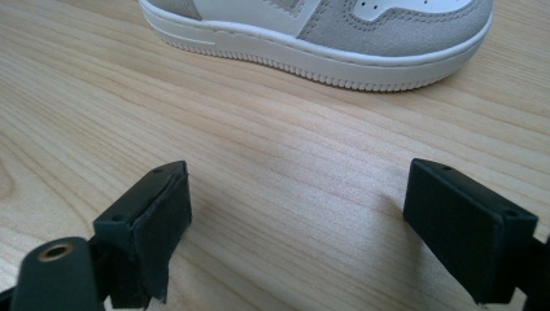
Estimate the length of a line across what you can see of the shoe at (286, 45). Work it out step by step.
True size ≈ 14.6 cm
Endpoints: (171, 45), (479, 45)
Apparent size = 479 - 171 = 308 px
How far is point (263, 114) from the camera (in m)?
0.128
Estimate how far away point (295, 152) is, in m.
0.119
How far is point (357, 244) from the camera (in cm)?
10.1
